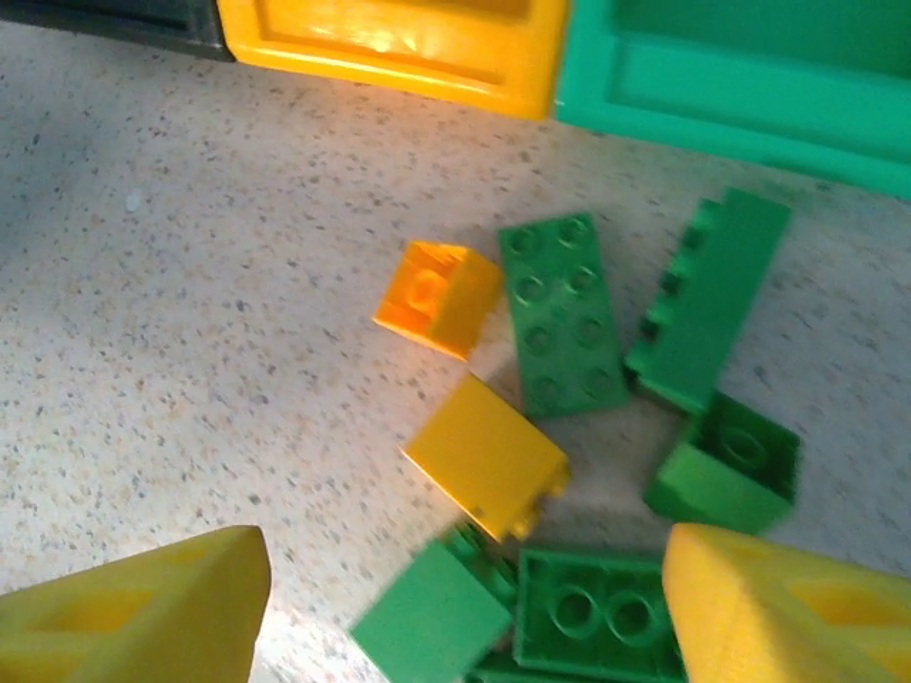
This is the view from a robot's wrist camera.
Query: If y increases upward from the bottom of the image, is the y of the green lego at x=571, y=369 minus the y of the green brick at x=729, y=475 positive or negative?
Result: positive
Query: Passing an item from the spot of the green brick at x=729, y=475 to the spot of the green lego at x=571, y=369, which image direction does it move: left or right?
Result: left
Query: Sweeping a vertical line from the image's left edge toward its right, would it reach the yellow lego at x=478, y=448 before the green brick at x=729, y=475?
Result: yes
